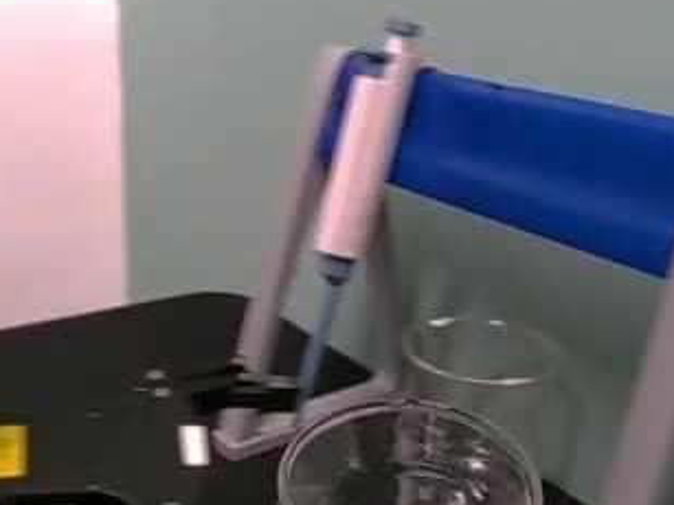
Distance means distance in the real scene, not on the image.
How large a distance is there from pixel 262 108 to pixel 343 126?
0.33 metres

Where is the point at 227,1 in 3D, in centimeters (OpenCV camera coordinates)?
(-10.4, -24.1, 83.0)

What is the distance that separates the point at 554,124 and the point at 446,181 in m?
0.07

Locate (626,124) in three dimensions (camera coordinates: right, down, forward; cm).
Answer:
(13.1, -5.8, 38.7)

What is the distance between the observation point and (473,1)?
1.887ft

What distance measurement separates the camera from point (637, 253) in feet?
1.24

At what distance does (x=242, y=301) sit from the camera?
861mm

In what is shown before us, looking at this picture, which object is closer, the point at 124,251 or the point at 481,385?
the point at 481,385

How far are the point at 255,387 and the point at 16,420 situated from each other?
10.6cm

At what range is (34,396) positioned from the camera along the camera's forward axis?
657 mm

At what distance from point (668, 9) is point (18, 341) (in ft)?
1.84

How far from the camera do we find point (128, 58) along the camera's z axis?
1.03 metres

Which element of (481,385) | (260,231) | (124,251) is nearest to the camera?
(481,385)

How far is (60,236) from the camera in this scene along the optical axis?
1076 mm

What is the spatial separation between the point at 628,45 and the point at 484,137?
0.364 feet

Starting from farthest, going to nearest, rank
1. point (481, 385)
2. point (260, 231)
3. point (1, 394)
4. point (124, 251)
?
1. point (124, 251)
2. point (260, 231)
3. point (1, 394)
4. point (481, 385)

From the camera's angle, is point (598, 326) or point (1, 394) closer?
point (598, 326)

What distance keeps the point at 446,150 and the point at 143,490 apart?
0.24 m

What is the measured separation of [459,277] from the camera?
63.4cm

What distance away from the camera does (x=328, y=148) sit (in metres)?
0.54

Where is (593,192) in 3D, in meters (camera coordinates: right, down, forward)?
(0.119, -0.028, 0.396)

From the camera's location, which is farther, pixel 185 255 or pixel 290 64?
pixel 185 255

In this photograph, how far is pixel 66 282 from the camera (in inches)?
43.33
